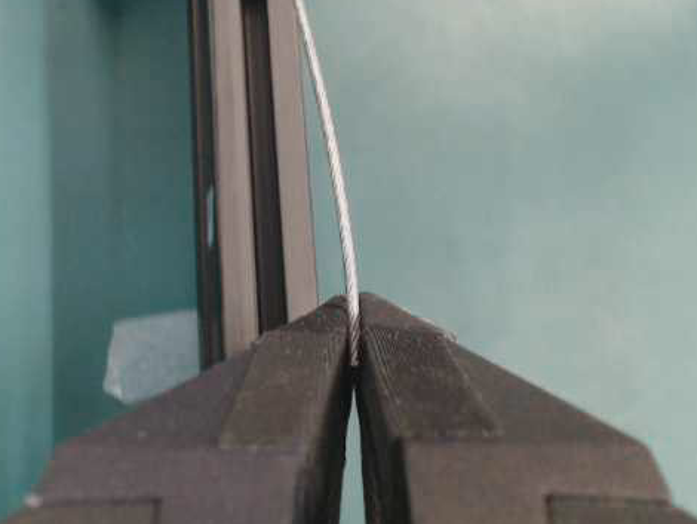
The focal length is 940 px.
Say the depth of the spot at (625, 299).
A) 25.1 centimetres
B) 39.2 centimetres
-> A
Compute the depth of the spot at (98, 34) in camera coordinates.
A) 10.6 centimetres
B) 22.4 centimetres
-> B
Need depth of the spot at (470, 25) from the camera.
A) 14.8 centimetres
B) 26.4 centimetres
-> B
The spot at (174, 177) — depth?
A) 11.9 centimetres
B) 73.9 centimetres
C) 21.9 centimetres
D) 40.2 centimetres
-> C
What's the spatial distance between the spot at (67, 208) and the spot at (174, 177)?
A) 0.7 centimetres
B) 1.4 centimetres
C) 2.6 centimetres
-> C
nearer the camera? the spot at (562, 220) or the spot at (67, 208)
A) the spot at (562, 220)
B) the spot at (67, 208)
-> B
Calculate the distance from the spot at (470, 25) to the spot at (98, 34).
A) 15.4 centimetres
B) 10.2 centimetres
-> B
